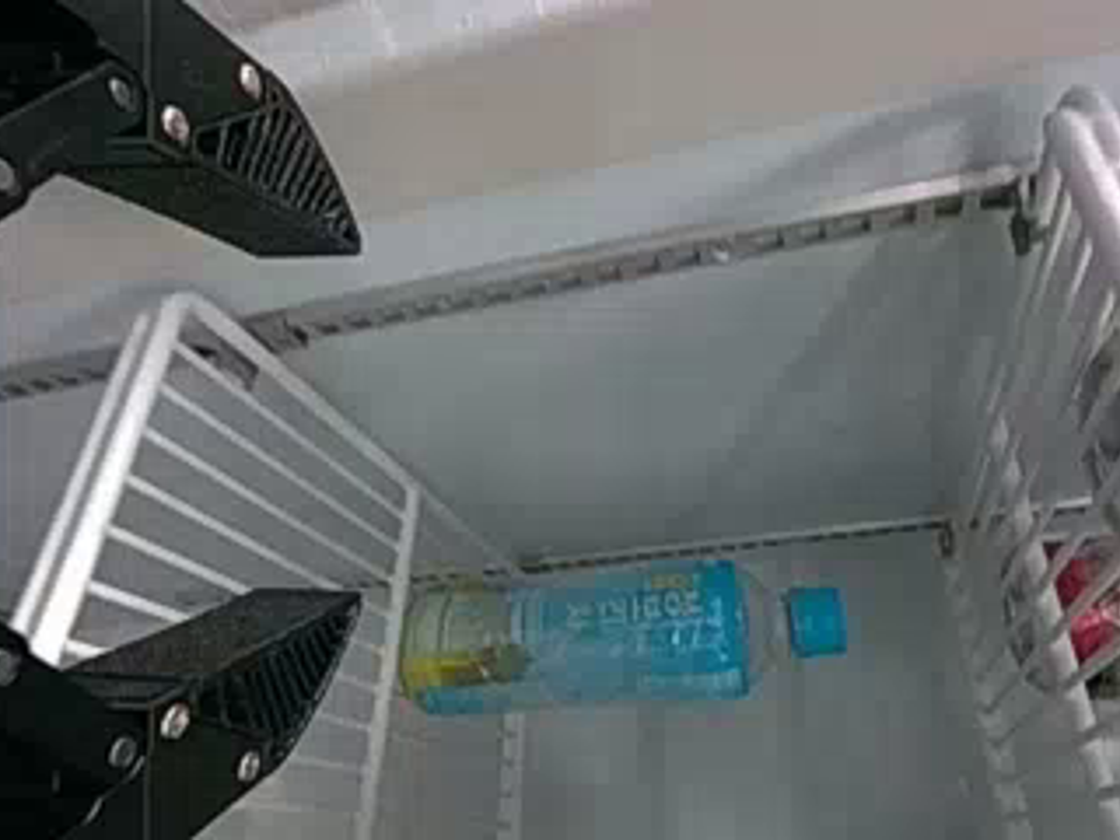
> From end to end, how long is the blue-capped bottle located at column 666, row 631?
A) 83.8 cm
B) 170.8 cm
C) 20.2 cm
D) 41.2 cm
C
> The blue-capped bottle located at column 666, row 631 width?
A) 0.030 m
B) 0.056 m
B
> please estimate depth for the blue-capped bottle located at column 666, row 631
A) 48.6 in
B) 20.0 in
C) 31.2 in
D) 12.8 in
D
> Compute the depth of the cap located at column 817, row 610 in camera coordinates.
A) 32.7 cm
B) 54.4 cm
A
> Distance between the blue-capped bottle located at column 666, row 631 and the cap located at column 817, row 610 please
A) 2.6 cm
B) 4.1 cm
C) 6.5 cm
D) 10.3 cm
C
